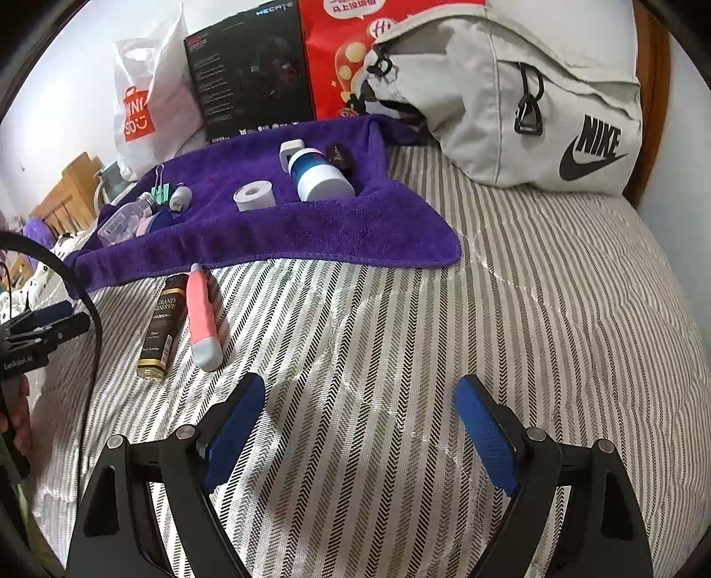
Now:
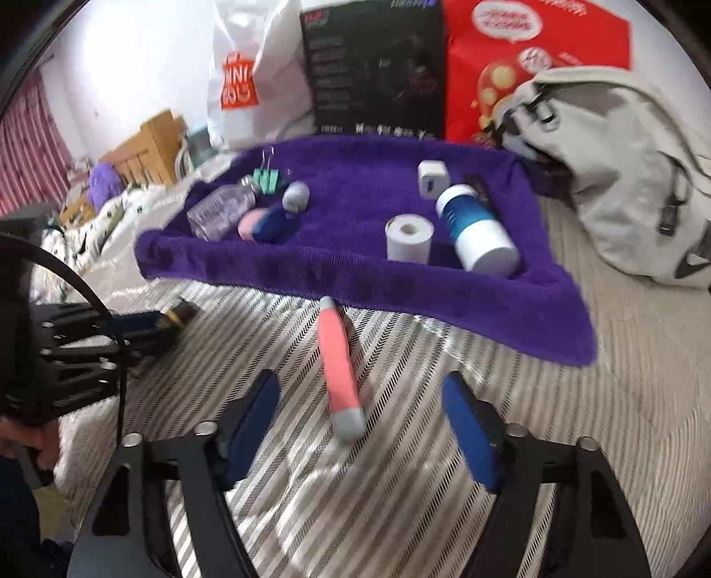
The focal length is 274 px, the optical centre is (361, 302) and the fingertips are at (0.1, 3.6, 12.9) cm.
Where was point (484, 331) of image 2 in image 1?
[326, 255]
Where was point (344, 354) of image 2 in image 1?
[202, 300]
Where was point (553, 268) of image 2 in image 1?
[380, 182]
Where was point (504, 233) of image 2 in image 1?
[336, 171]
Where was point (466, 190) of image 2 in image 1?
[310, 150]
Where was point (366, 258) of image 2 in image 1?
[212, 219]
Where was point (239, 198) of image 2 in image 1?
[138, 212]
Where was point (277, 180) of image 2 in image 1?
[168, 191]
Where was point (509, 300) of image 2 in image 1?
[334, 215]
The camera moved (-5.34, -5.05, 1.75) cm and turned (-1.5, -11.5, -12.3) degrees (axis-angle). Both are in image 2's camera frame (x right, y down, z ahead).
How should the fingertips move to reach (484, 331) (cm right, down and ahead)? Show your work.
In image 1: (326, 255)
Lens distortion: too large to triangulate
Estimated depth ~ 14.7 cm
Right of the camera ~ 7.1 cm
Down from the camera ~ 1.7 cm
Offset = (right, down, depth) - fingertips = (7.1, 1.7, 14.7) - (0.1, 3.6, 12.9) = (7.0, -1.9, 1.8) cm
Would the fingertips close on that exact spot? no
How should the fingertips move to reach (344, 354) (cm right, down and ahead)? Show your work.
In image 1: (202, 300)
Lens distortion: large, but it has little effect on this depth
Without the rotation = (202, 300) rotated by (1.5, 11.5, 12.3) degrees = (272, 268)
Disparity in y = 268 - 354 = -86 px
Pixels from centre = 268 - 302 = -34 px
Depth = (focal length * move down - pixels from centre * move ahead) / disparity = (274 * (-5.05) - (-34) * 1.75) / (-86) = (-1383.7 - (-59.5)) / (-86) = -1324.2 / (-86) = 15.4 cm
Right of the camera = (x - centre x) * depth / focal length = (344 - 361) * 15.4 / 274 = -1.0 cm
Down from the camera = (y - centre y) * depth / focal length = (354 - 302) * 15.4 / 274 = 2.9 cm
Offset = (right, down, depth) - fingertips = (-1.0, 2.9, 15.4) - (0.1, 3.6, 12.9) = (-1.1, -0.7, 2.5) cm
Would the fingertips close on that exact spot? no
